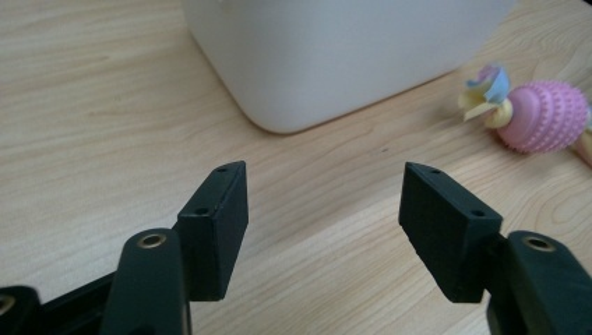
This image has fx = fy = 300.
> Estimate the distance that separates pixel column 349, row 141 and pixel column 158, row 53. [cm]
17.8cm
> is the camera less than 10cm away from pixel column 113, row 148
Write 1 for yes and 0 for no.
0
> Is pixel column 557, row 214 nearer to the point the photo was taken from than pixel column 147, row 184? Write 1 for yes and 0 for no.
0
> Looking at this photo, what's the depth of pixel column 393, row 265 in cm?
19.1cm
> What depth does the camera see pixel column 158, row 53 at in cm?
25.7cm
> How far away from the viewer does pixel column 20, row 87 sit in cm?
21.8cm
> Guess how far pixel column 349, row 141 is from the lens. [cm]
23.8cm
